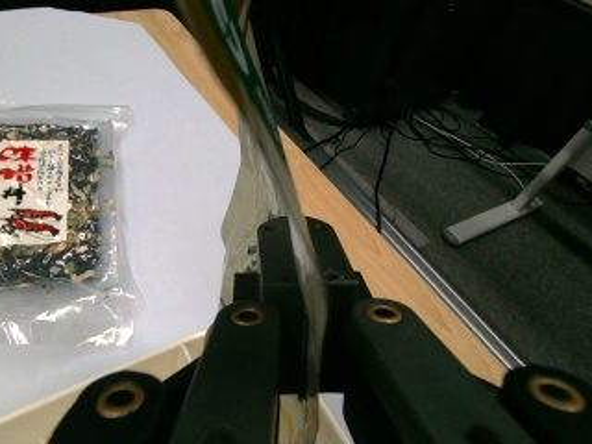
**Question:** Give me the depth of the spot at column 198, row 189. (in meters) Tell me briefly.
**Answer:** Estimated at 0.37 metres.

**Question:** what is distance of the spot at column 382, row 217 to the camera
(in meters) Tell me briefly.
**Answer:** About 1.41 metres.

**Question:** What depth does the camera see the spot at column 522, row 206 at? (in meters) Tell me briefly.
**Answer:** Approximately 1.53 metres.

